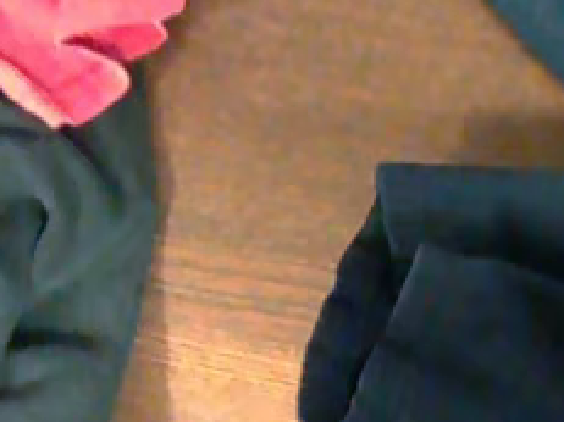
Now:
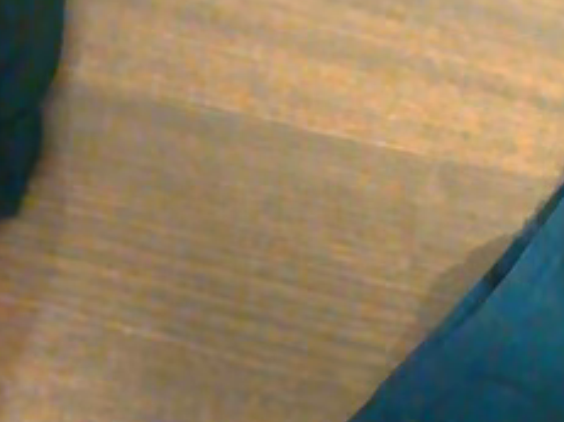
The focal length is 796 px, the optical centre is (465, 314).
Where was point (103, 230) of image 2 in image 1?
out of view
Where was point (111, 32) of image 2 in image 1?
out of view
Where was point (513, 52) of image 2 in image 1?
out of view
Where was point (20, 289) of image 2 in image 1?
out of view
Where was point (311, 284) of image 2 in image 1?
out of view
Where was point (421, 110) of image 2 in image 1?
out of view
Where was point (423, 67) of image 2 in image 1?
out of view
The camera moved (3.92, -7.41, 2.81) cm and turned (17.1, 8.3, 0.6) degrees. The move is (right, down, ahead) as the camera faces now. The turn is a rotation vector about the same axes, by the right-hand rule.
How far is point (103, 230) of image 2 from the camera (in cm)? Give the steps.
In image 1: out of view, so can't triangulate
Estimated depth: about 30.5 cm
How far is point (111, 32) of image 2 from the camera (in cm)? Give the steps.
In image 1: out of view, so can't triangulate
Estimated depth: about 33.3 cm
